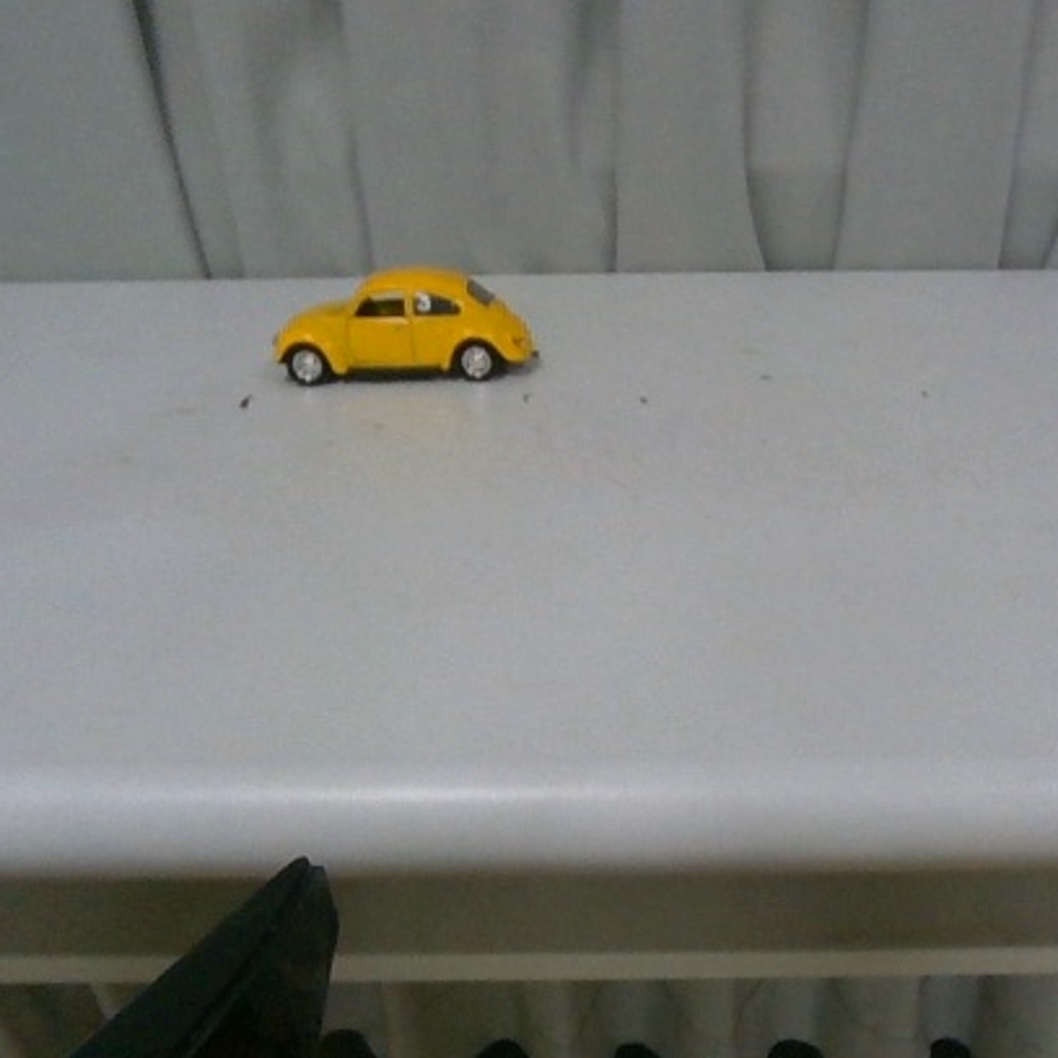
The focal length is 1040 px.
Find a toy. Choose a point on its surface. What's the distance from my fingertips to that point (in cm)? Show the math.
Where the fingertips would meet: at (701, 866), depth ≈ 10.0 cm
Toy: at (408, 317), depth ≈ 47.1 cm
Forward = object depth − fingertip depth = 47.1 − 10.0 = 37.1 cm
Right of the fingertips ≈ -10.5 cm
Down from the fingertips ≈ -16.8 cm
Distance = √(forward² + right² + down²) = √(37.1² + (-10.5)² + (-16.8)²) = 42.1 cm
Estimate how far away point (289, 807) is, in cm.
24.7
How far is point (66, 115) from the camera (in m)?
0.58
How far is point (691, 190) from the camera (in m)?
0.60
